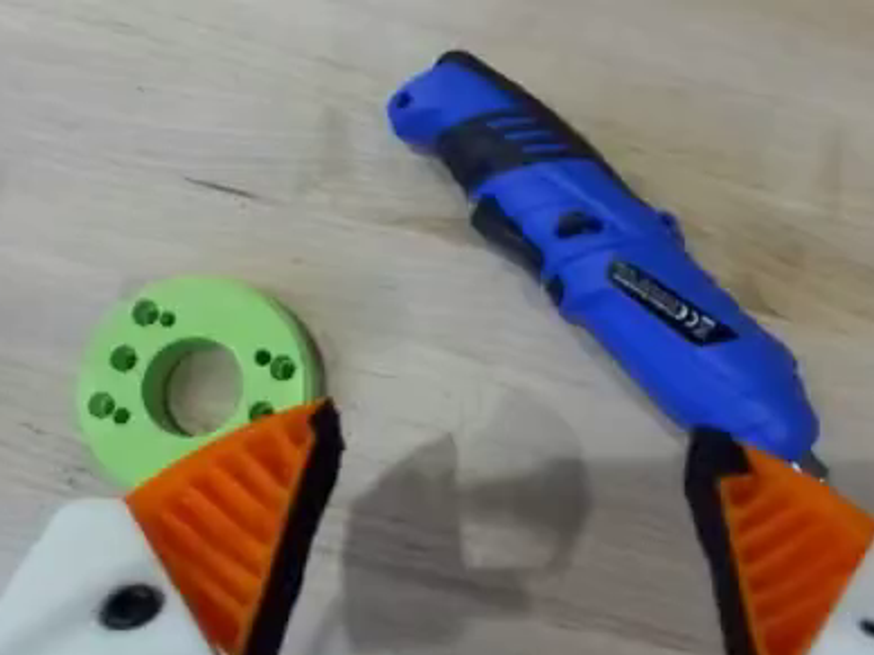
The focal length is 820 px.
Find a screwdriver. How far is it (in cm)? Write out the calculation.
Position in the image: (600, 237)
Opposite edges: (424, 73), (811, 460)
Apparent size = √((811 - 424)² + (460 - 73)²) = 547 px
Actual size ≈ 20.3 cm
Distance = focal length · actual size / apparent size = 820 · 20.3 / 547 = 30.4 cm
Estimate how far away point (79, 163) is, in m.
0.34
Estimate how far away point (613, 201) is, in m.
0.30
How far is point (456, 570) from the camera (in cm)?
31.7
